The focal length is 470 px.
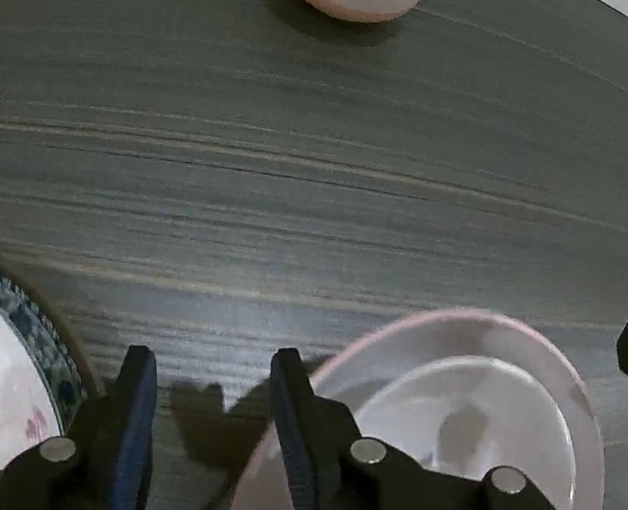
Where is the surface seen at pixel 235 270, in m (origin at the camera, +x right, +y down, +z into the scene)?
(-0.036, 0.007, 0.220)

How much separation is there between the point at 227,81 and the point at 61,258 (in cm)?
13.4

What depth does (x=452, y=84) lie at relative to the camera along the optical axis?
0.295 m

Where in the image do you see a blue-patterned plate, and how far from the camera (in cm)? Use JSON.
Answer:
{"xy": [22, 310], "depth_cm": 15.8}

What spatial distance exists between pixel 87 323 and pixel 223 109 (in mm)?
133

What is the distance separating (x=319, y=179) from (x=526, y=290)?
5.45 inches

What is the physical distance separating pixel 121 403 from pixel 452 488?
2.76 inches

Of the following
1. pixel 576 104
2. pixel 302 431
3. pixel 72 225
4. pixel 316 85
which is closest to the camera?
pixel 302 431

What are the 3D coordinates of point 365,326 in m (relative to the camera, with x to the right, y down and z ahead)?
(0.025, 0.034, 0.228)

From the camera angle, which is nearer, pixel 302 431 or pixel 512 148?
pixel 302 431

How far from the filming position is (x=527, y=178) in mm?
287

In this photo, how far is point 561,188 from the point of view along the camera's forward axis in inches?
11.57

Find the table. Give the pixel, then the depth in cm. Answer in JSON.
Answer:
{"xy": [219, 165], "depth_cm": 23.4}

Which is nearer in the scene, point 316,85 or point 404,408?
point 404,408

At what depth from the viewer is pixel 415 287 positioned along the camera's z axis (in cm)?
24.1

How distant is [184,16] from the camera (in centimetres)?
26.0

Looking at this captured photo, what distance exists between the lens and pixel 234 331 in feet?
0.692

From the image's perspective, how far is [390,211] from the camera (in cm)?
25.1

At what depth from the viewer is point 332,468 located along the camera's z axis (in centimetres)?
8.1
